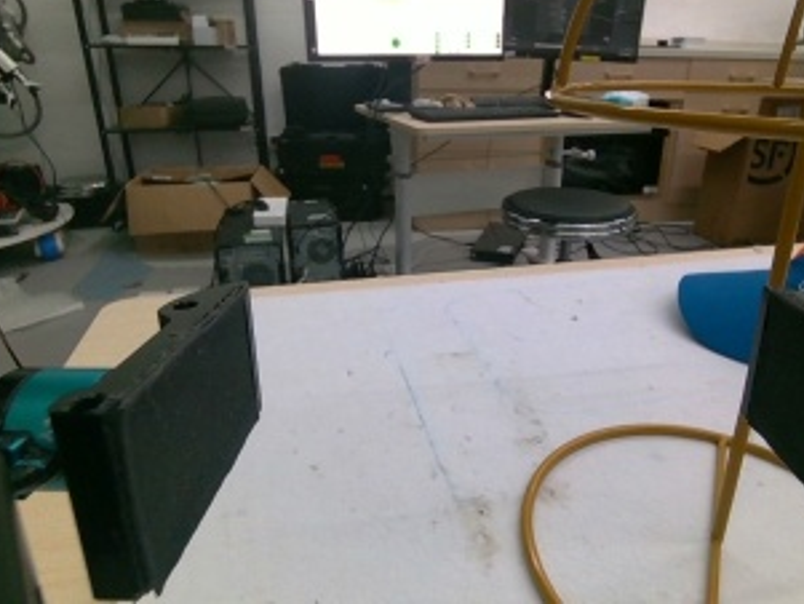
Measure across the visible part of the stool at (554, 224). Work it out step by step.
True size ≈ 27.4 cm
Opposite edges: (511, 224), (631, 224)
Apparent size = 631 - 511 = 120 px
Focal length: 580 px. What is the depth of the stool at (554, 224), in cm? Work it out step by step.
Depth = focal length * true size / apparent size = 580 * 27.4 / 120 = 132.4 cm
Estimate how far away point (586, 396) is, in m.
0.341
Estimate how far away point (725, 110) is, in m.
2.876
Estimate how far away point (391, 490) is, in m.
0.265
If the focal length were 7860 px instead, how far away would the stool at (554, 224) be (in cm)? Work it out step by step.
Depth = focal length * true size / apparent size = 7860 * 27.4 / 120 = 1794.7 cm
